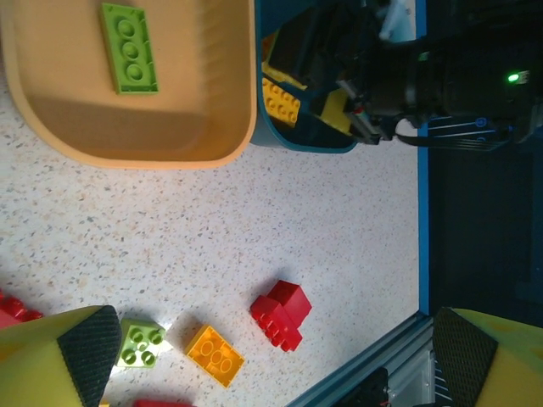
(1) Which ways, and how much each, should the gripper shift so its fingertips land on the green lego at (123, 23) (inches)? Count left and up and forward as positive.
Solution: [4.6, 3.2, 8.4]
